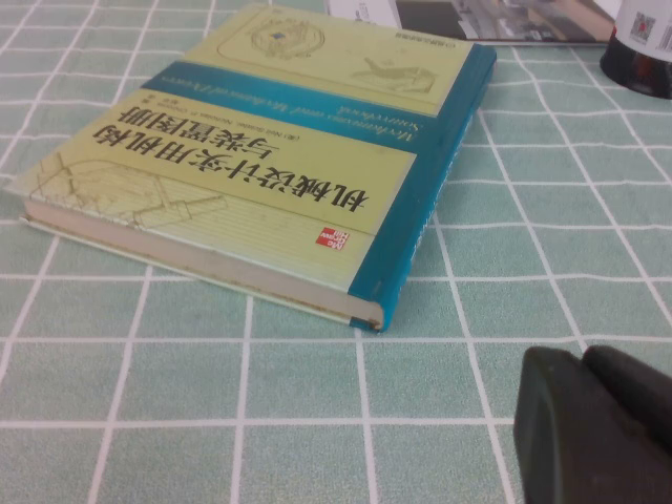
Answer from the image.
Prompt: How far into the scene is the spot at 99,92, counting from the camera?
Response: 44.2 cm.

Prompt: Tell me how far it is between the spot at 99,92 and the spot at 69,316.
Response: 21.5 cm.

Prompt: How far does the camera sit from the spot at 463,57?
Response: 45.6 cm.

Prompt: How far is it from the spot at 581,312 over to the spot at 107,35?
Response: 41.8 cm.

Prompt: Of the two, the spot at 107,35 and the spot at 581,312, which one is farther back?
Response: The spot at 107,35.

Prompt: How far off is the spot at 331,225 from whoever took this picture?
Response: 30.2 cm.

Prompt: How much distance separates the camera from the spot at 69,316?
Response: 28.5 cm.

